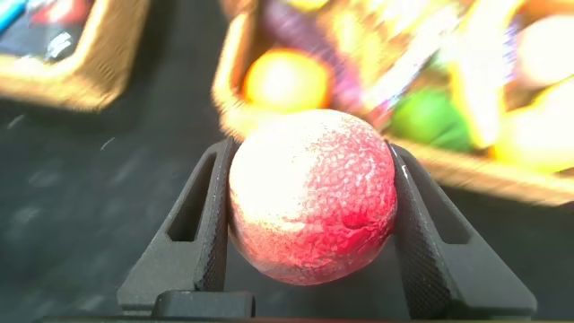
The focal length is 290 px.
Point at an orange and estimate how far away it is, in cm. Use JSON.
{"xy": [288, 77], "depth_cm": 23.8}
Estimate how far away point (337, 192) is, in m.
0.093
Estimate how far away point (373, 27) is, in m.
0.331
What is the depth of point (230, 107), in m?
0.233
